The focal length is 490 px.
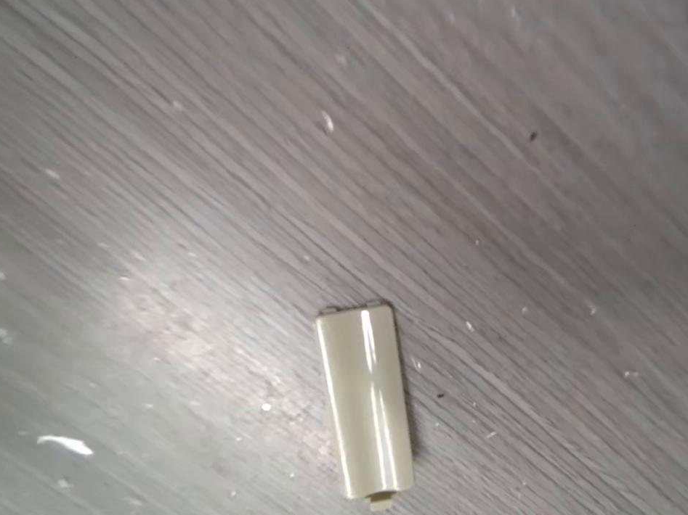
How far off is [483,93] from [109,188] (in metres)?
0.106

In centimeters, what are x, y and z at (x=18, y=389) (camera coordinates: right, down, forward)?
(-10.0, 3.9, 16.2)

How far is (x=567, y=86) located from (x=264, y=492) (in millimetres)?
150

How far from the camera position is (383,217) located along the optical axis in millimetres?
141

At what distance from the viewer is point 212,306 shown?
0.495 ft

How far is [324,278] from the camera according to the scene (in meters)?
0.146

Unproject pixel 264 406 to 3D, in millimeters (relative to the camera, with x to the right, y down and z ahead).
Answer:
(-25, 45, 156)

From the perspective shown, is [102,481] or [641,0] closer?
[641,0]

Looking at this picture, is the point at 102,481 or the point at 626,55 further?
the point at 102,481

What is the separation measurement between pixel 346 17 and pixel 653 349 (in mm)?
129

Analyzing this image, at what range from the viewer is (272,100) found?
138 millimetres

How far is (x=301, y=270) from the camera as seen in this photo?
146 mm

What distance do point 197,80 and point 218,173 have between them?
0.023 m

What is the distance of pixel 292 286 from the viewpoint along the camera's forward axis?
14.8cm

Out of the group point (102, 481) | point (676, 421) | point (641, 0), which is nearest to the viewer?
point (641, 0)

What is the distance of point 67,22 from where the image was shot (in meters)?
0.139

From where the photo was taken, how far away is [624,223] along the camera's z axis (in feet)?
0.442

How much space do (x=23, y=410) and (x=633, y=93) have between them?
0.663 ft

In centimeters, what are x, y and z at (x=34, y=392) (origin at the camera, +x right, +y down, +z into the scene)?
(-9.5, 4.0, 16.2)

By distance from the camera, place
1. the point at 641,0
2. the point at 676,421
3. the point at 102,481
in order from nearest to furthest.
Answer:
the point at 641,0, the point at 676,421, the point at 102,481

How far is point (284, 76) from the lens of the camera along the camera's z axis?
136 millimetres
